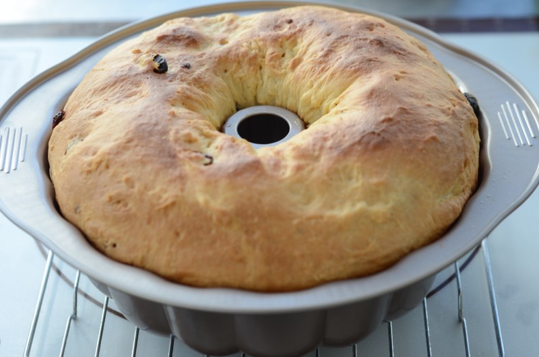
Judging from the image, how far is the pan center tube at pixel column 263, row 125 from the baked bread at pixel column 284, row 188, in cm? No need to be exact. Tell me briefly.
Roughly 8 centimetres.

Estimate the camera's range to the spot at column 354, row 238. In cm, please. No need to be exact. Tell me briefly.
Approximately 41 centimetres.

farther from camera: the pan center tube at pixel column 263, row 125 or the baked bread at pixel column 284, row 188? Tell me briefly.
The pan center tube is more distant.

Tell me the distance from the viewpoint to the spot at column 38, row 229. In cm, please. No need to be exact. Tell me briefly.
Depth: 43 centimetres.

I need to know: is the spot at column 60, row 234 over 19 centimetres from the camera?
yes

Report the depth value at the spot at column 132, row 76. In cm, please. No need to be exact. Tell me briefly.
It's 48 centimetres away.

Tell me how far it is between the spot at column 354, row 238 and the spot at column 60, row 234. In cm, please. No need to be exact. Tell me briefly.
They're about 15 centimetres apart.

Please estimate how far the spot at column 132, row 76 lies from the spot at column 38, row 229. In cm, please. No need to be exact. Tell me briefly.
Around 11 centimetres.

